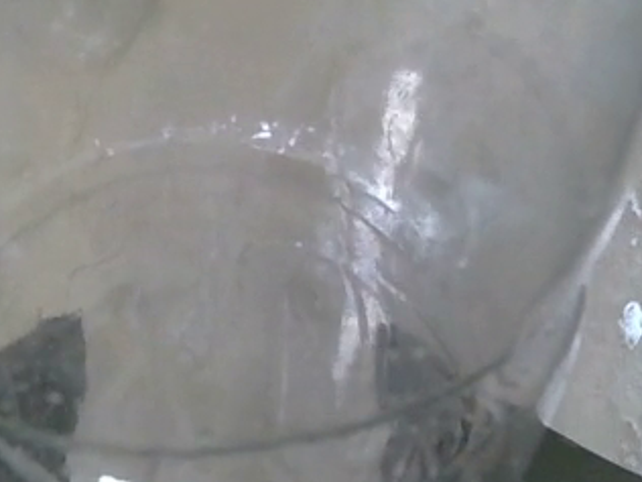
[request] Estimate the true distance between the spot at pixel x=39, y=66 and the spot at pixel x=586, y=393. (Unit: cm) No need to be exact.
[reply] About 19 cm.
[request] What distance is the spot at pixel x=382, y=173 from the camera at in cm? No need to be exact.
[reply] Around 22 cm.
[request] Tell me the distance from the viewpoint to the spot at pixel x=283, y=190. (Unit: cm) No need to be exact.
[reply] Maybe 23 cm.
[request] Find the depth of the spot at pixel x=584, y=88. (Unit: cm) No need to be exact.
[reply] Roughly 22 cm.
